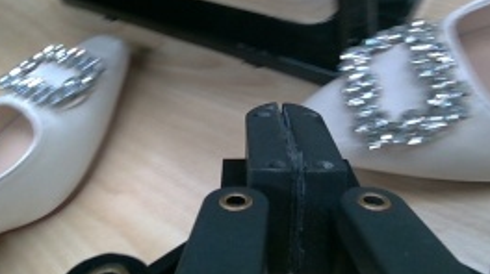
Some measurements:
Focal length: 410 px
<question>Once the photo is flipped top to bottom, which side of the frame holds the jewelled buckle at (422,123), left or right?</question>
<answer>Right</answer>
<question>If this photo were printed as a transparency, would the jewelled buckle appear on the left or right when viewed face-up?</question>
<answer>Right</answer>
